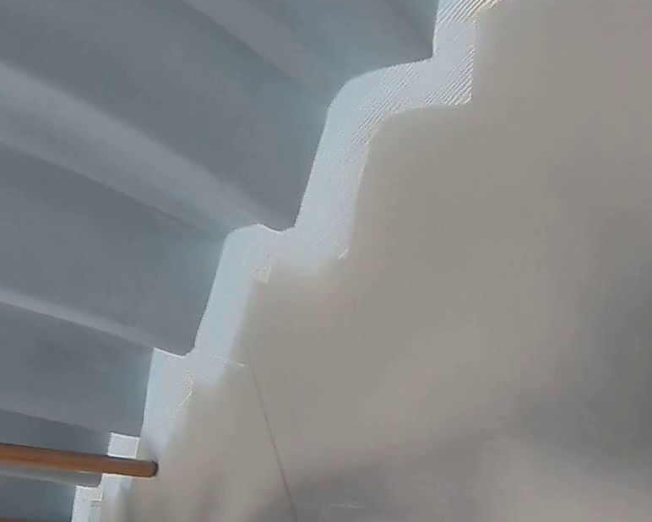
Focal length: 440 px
Input: Seen from the camera, which is farther off, pixel (495,100) or pixel (580,259)? Tell me briefly.
Output: Pixel (495,100).
Input: Tell me the distance between the camera and pixel (346,382). Give it in millimetres. Tell me briefly.
Output: Maybe 352 mm.
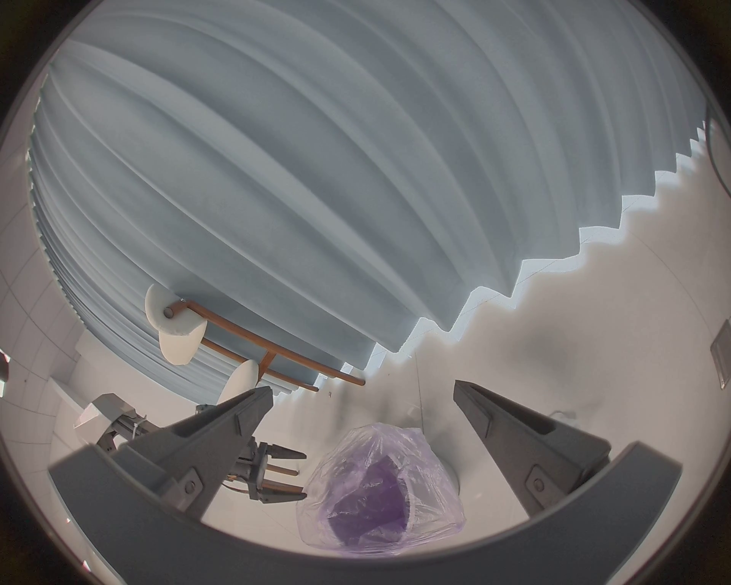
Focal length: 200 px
Input: Seen from the camera, which is farther off, pixel (383,122) or pixel (515,310)? Tell me briefly.
Output: Pixel (515,310).
Input: Tell me the distance between the camera and pixel (279,341). Give it in millimetres. Tell me briefly.
Output: Maybe 625 mm.
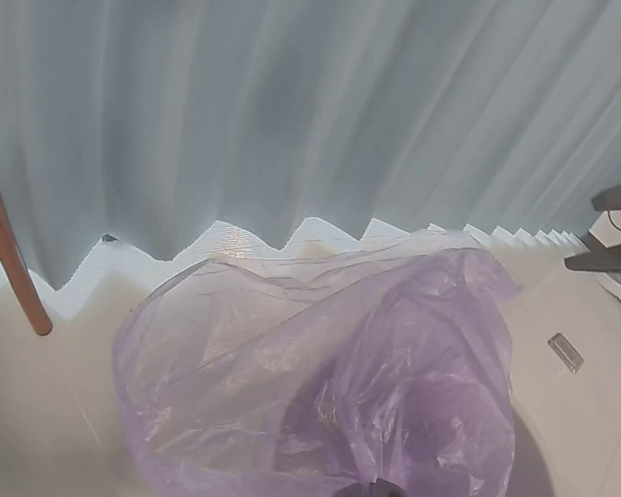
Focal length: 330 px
Input: Seen from the camera, which is farther off, pixel (553,299) or pixel (114,262)? Tell me briefly.
Output: Pixel (553,299).
Input: Tell me the distance between the camera and pixel (446,117). Give it in millimetres. Tell me briefly.
Output: Maybe 640 mm.
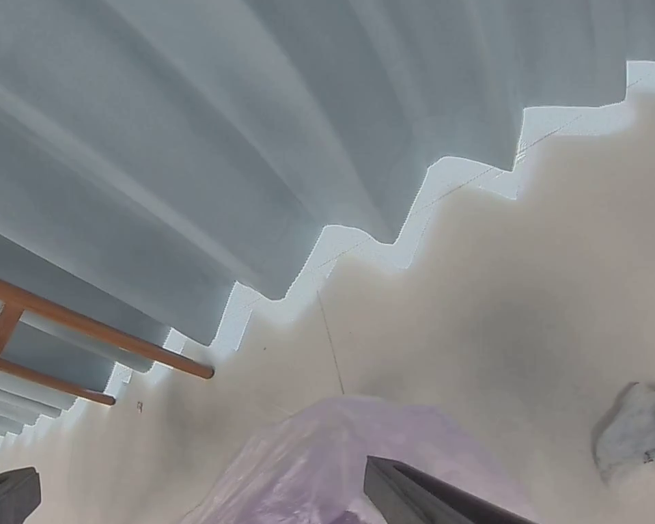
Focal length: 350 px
Input: Seen from the camera, which is farther off, pixel (64,343) or pixel (274,5)? Tell me briefly.
Output: Pixel (64,343).
Input: Tell me the distance between the camera and pixel (492,196). Give it in millimetres. Tell me briefly.
Output: Maybe 541 mm.
